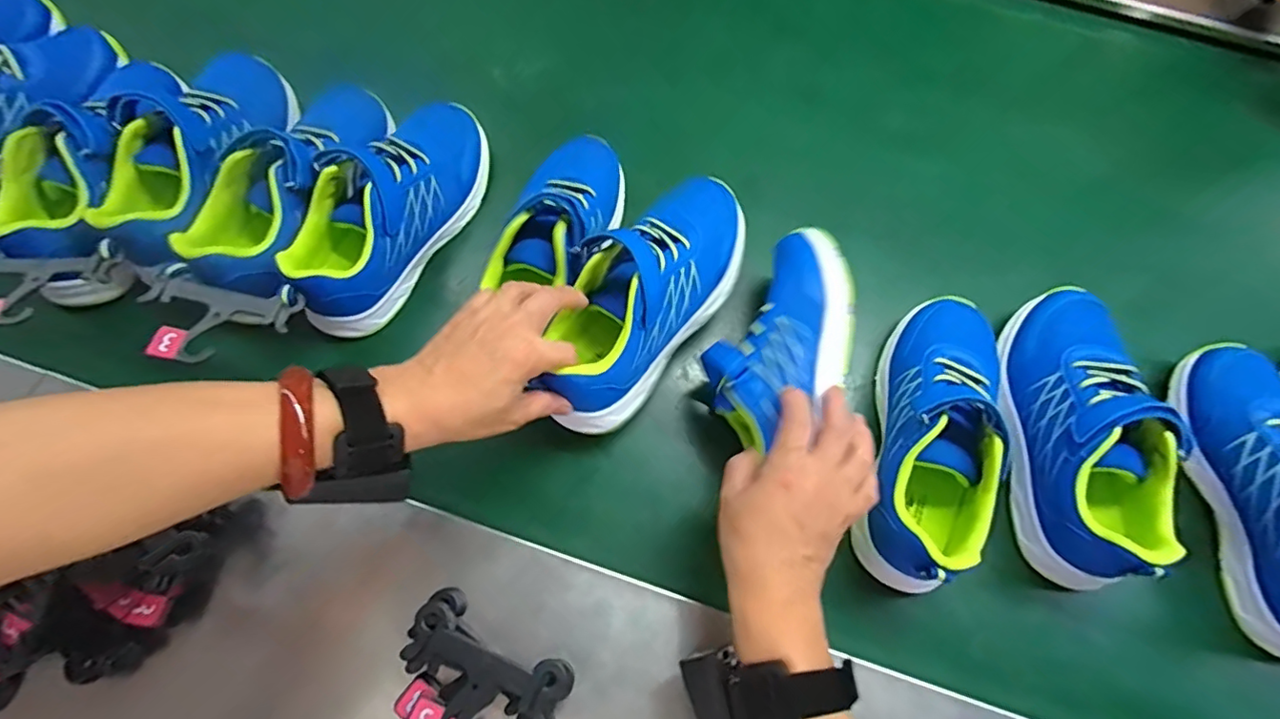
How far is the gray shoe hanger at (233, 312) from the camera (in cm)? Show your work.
Edges: (160, 301), (303, 301)
Real span across the view ≈ 10.4 cm
Span in the image = 303 − 160 = 143 px
Focal length ≈ 560 px
Depth = focal length × real span ÷ span in the image = 560 × 10.4 ÷ 143 = 40.7 cm
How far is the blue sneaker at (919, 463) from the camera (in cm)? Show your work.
Edges: (959, 298), (913, 593)
Real span across the view ≈ 22.8 cm
Span in the image = √((959 − 913)² + (593 − 298)²) = 299 px
Depth = focal length × real span ÷ span in the image = 560 × 22.8 ÷ 299 = 42.7 cm
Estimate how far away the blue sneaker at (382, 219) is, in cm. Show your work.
Edges: (468, 109), (306, 316)
Real span across the view ≈ 22.8 cm
Span in the image = √((468 − 306)² + (316 − 109)²) = 263 px
Depth = focal length × real span ÷ span in the image = 560 × 22.8 ÷ 263 = 48.5 cm
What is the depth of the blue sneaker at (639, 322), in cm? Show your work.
Edges: (731, 190), (553, 417)
Real span across the view ≈ 22.6 cm
Span in the image = √((731 − 553)² + (417 − 190)²) = 288 px
Depth = focal length × real span ÷ span in the image = 560 × 22.6 ÷ 288 = 43.9 cm
